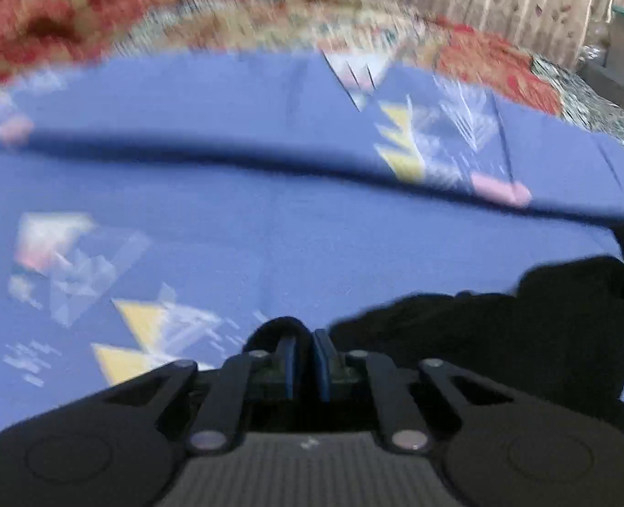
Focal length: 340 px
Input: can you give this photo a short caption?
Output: a gripper reaches over dark fabric-like material on a blue cloth printed with triangles.
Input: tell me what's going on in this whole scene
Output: a dark gripper is at the bottom of the view, with something soft and black just beyond it. under that is a blue cloth with yellow, pink and white shapes and a fold running across it. a red and multicoloured patterned fabric lies along the top.
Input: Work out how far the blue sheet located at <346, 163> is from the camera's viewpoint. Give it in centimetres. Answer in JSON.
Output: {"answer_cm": 36.1}
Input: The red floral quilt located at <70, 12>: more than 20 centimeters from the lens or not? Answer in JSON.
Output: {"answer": true}
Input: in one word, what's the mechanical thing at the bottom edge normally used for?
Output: grasping
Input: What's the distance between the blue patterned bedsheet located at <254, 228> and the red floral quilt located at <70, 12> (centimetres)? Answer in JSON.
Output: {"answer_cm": 64.0}
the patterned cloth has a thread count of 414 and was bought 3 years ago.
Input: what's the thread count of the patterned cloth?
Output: its thread count is 414.
